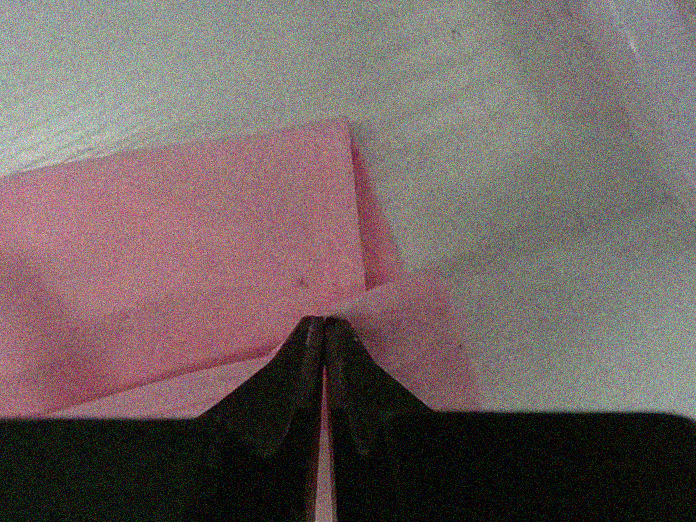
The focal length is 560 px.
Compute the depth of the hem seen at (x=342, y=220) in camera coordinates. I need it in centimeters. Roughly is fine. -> Approximately 18 cm.
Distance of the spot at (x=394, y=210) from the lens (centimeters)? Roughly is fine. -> I'd estimate 18 cm.
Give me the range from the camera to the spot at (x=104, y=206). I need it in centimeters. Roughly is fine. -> That's 17 cm.
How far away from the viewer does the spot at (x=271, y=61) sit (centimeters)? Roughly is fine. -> I'd estimate 18 cm.
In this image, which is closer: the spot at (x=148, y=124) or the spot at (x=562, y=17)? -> The spot at (x=562, y=17) sits closer.
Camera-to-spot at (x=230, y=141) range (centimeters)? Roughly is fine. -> 17 cm, roughly.
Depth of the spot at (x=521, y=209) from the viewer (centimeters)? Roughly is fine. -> Maybe 19 cm.
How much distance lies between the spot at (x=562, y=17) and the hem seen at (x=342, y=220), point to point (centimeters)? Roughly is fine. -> approx 8 cm
